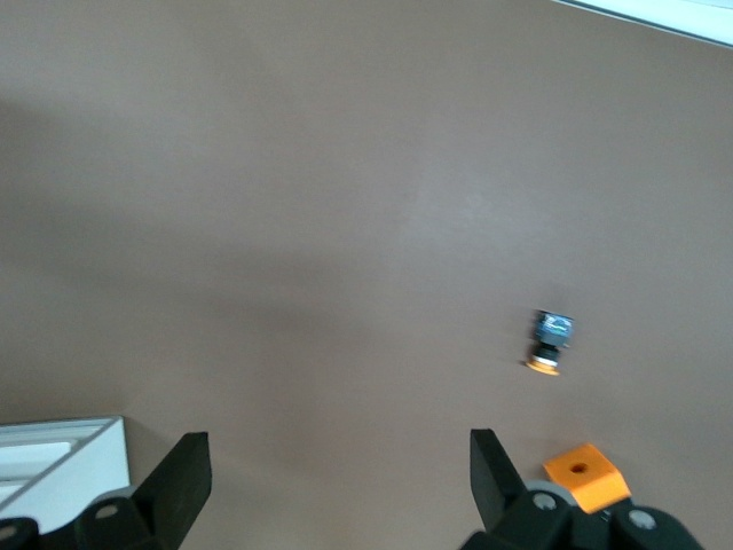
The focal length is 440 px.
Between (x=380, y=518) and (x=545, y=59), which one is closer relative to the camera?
(x=545, y=59)

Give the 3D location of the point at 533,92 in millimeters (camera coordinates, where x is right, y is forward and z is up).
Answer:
(207, 555, 233)

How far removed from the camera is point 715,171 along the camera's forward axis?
0.563 metres

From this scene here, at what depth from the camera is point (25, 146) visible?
567 mm

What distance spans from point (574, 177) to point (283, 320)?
0.422 m

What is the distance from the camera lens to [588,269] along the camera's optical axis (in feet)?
1.901

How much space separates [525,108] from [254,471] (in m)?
0.604

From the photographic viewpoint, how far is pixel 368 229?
577mm

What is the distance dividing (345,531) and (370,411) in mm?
181

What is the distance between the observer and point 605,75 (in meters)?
0.551

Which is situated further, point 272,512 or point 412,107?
point 272,512

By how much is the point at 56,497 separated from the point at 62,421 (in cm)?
17.2

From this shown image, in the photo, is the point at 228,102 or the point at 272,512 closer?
the point at 228,102

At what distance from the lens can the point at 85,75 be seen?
1.829 ft

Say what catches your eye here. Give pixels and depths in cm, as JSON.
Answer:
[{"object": "cube", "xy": [588, 476], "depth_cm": 54.8}, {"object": "button", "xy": [550, 340], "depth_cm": 56.3}]

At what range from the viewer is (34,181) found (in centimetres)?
57.2

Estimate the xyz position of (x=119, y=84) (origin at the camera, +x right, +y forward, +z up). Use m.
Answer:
(-0.317, 0.559, 0.245)

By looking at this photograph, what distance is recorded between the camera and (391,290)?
586 millimetres
